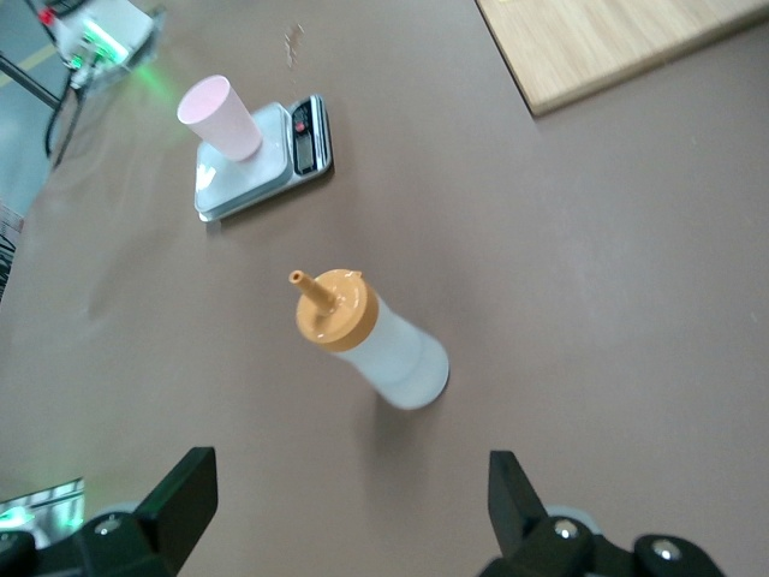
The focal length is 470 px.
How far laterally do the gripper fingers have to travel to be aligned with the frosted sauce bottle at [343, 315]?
1.6 centimetres to the left.

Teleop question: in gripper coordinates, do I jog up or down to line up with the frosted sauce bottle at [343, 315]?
Up.

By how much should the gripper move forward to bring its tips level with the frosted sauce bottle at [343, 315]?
~13.3 centimetres.

